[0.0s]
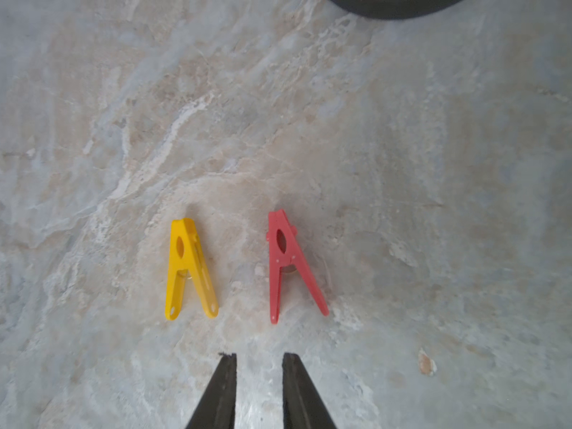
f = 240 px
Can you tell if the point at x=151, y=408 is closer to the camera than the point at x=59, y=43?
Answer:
Yep
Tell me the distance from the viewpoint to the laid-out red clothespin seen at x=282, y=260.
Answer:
12.3cm
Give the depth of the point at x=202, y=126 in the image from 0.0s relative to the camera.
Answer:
14.7cm
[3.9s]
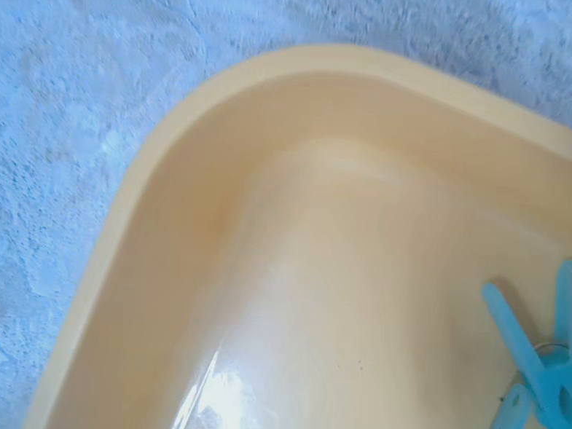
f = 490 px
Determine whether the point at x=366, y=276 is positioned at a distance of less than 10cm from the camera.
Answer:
Nope
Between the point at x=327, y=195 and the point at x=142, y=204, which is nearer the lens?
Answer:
The point at x=142, y=204
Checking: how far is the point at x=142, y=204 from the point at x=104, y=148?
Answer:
8.2cm
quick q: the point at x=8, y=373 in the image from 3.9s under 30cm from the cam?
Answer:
Yep
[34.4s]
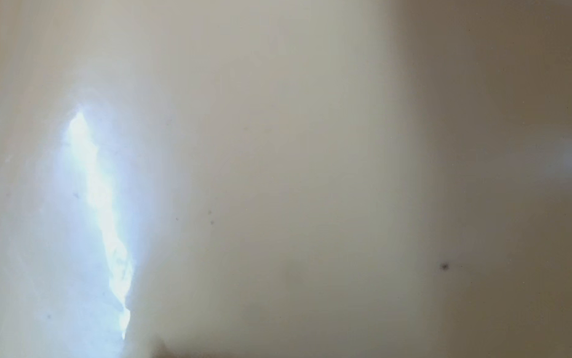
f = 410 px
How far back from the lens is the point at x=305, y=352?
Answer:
9.7cm
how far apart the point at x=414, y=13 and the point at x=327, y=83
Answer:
2.0cm
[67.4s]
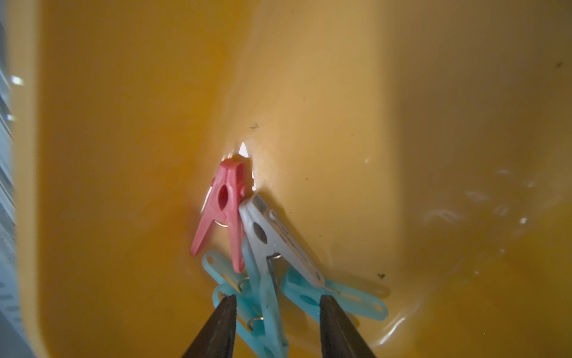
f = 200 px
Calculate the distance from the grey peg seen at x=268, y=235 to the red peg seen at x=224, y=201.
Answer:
2.8cm
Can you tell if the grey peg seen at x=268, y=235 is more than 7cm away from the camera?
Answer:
Yep
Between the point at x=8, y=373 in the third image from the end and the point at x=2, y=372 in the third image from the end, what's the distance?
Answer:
0.3cm
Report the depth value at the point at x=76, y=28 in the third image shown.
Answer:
7.6cm
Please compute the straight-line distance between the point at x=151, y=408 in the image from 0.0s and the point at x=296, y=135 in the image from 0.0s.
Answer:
18.3cm
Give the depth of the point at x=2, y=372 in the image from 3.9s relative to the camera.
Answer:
19.3cm
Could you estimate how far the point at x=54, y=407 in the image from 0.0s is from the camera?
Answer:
15.1cm
